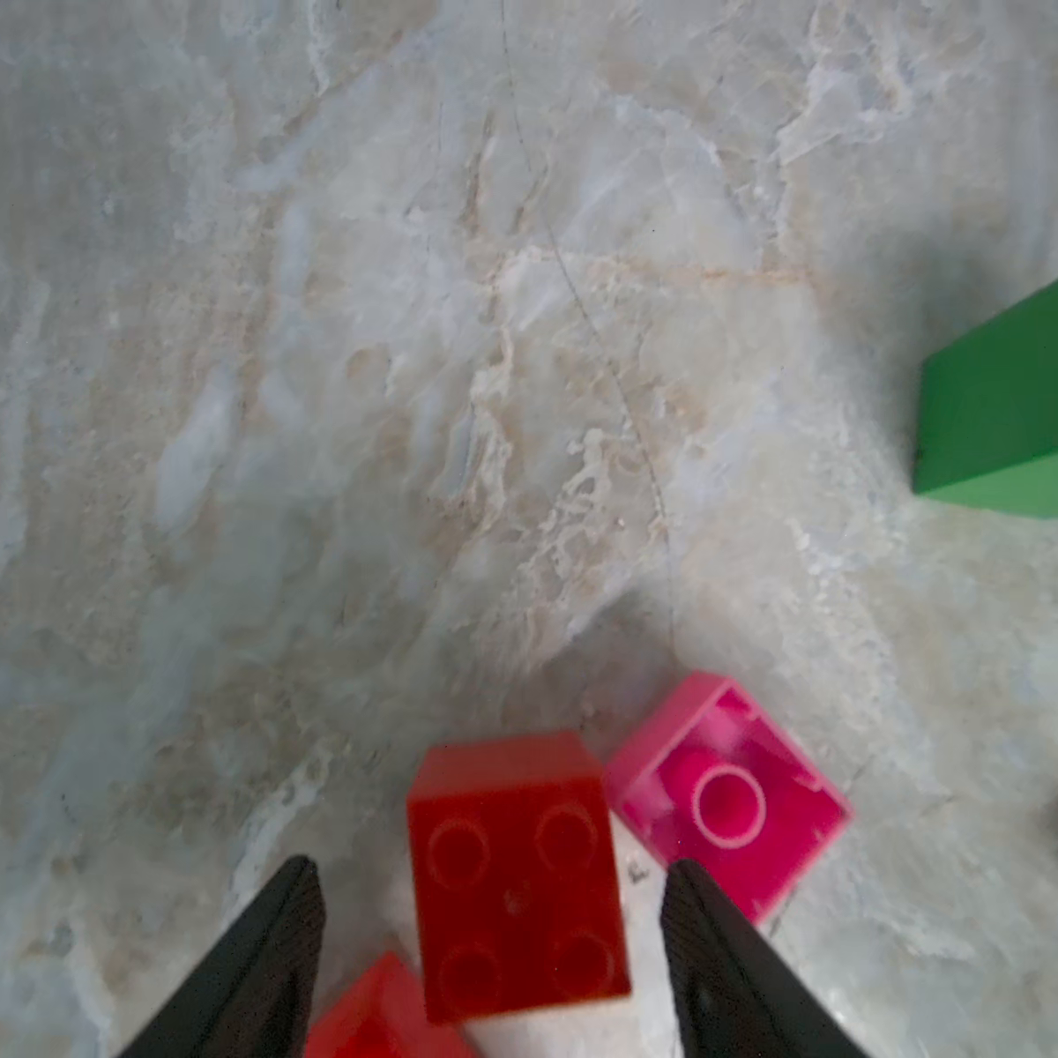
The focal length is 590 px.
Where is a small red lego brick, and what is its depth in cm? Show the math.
Location: (510, 839)
Opposite edges: (415, 888), (614, 864)
Size in pixels = √((614 - 415)² + (888 - 864)²) = 200 px
Physical size ≈ 3.2 cm
Distance = focal length · physical size / size in pixels = 590 · 3.2 / 200 = 9.4 cm
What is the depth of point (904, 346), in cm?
14.4
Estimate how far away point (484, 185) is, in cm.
14.9
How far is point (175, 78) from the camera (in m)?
0.15
